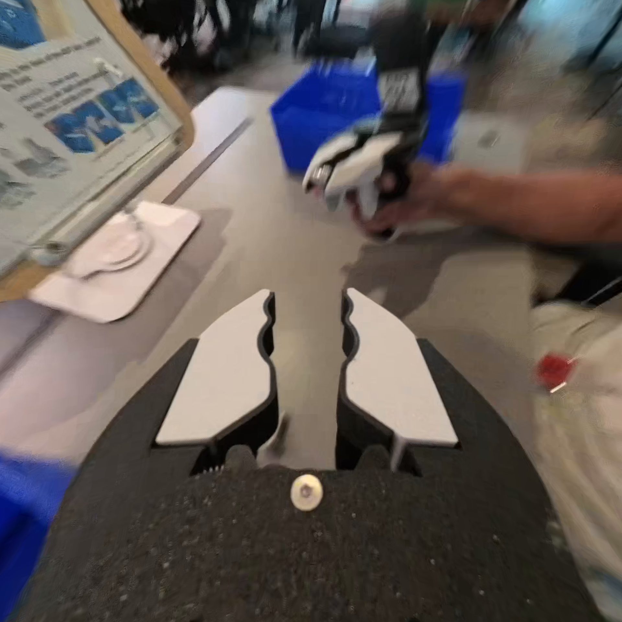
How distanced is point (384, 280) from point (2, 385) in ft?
1.619

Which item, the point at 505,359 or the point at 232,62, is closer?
the point at 505,359

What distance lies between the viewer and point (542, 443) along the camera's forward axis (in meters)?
0.342

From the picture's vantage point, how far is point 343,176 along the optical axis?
21.4 cm

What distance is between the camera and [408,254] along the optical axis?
38.6 cm

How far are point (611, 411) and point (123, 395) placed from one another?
58.1cm

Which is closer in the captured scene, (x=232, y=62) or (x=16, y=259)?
(x=16, y=259)

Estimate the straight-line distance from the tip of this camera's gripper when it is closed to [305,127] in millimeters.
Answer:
397

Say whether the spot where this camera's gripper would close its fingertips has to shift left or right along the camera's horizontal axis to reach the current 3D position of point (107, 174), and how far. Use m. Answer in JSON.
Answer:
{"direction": "left", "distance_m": 0.217}

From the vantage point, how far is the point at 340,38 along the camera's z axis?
1.670 m

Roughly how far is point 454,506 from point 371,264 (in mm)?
353

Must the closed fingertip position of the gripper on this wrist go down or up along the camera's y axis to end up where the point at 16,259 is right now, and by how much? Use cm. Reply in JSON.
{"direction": "up", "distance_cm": 3.5}

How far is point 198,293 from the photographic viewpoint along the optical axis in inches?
14.44

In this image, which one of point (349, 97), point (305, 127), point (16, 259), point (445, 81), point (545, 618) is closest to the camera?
point (545, 618)

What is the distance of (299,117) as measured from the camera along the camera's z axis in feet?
1.333

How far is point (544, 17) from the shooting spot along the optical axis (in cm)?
308.3

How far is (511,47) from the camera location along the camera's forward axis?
2.696 m

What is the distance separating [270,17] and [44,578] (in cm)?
537.1

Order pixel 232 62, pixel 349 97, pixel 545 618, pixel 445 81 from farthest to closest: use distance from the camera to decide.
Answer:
1. pixel 232 62
2. pixel 349 97
3. pixel 445 81
4. pixel 545 618

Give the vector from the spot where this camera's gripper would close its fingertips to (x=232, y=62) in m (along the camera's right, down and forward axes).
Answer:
(-0.799, -2.516, 2.504)

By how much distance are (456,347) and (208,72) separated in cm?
362.3

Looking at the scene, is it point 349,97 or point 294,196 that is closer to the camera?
point 294,196

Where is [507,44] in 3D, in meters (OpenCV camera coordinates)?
(2.051, -2.786, 2.728)

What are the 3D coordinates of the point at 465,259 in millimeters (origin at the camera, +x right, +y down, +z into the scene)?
(222, -75, 375)

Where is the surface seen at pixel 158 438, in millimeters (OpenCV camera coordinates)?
(-36, 30, 62)

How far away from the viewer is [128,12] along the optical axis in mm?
2045

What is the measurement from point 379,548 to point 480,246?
1.442 feet
